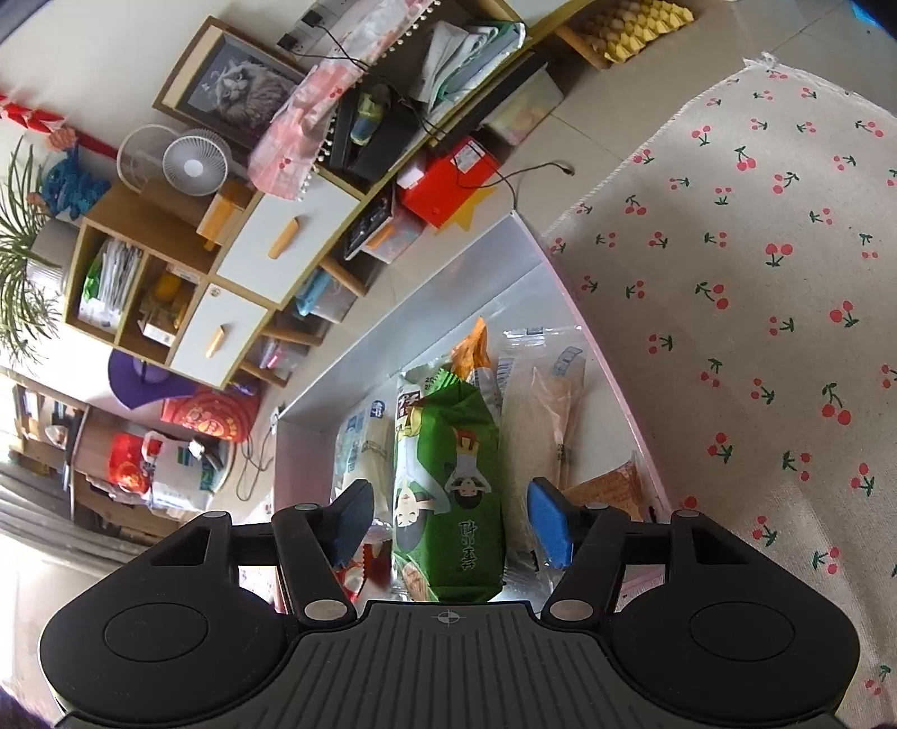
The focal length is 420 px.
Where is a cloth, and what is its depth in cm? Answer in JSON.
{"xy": [727, 269], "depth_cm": 16.2}
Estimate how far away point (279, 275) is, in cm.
95.9
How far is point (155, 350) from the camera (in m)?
1.034
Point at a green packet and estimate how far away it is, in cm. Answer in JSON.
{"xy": [447, 515], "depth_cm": 16.2}
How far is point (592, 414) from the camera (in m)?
0.191
